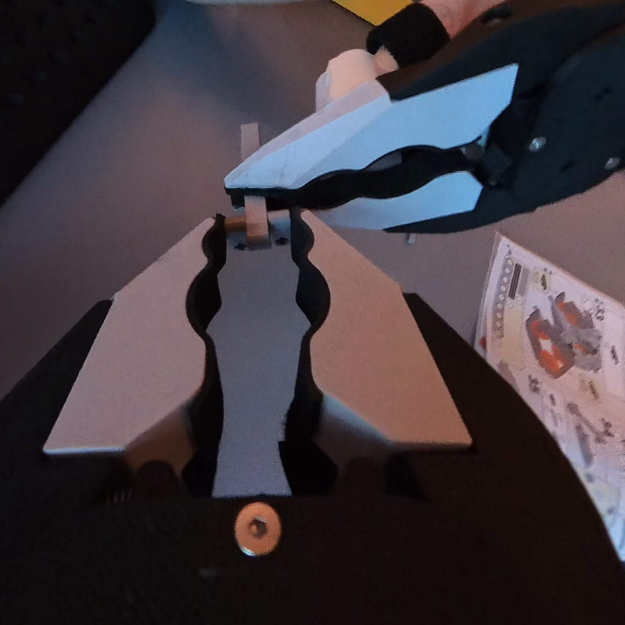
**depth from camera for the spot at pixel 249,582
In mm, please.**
51 millimeters

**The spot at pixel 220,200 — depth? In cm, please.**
25.7 centimeters

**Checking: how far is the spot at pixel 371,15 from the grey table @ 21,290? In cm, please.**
36.5 centimeters

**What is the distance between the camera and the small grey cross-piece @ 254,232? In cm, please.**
13.2 centimeters

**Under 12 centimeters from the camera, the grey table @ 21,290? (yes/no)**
No

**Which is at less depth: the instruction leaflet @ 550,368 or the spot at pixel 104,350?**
The spot at pixel 104,350

